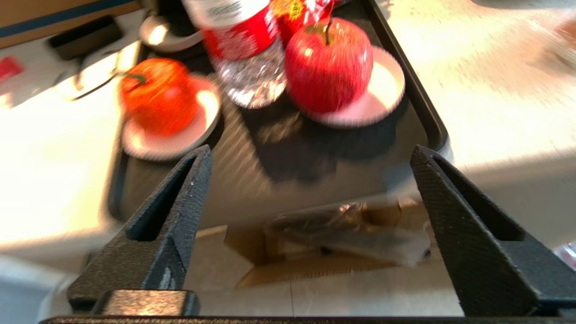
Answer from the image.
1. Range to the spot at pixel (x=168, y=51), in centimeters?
39.1 centimeters
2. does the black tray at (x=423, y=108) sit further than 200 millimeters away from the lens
Yes
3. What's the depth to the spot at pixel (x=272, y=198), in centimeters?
24.9 centimeters
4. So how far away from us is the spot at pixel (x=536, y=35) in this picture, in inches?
11.5 inches
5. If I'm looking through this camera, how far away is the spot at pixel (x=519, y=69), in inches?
10.8 inches
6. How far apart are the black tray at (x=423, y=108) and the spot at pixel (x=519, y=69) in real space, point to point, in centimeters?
10.9 centimeters
